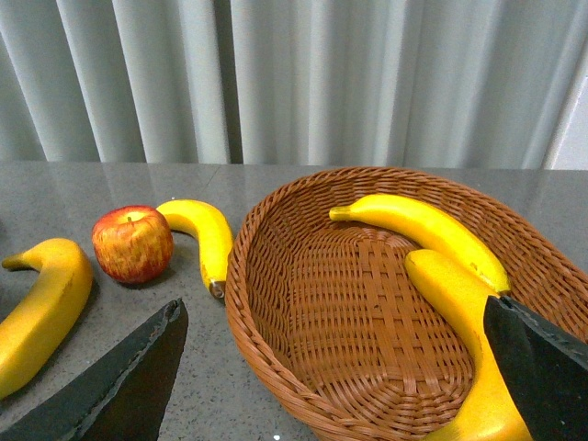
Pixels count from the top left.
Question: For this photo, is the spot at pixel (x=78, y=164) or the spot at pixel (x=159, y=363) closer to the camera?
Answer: The spot at pixel (x=159, y=363) is nearer.

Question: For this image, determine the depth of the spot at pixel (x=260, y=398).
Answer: Its depth is about 9.8 in.

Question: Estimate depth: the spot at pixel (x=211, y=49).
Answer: 21.5 in from the camera.

